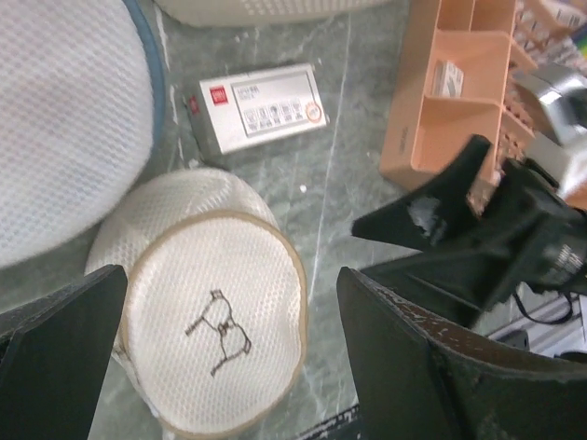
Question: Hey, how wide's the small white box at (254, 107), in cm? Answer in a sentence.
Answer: I'd put it at 5.5 centimeters.

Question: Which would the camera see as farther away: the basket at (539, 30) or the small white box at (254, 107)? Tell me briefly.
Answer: Probably the basket.

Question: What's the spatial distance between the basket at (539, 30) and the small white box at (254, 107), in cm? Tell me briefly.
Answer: 40.7 centimeters

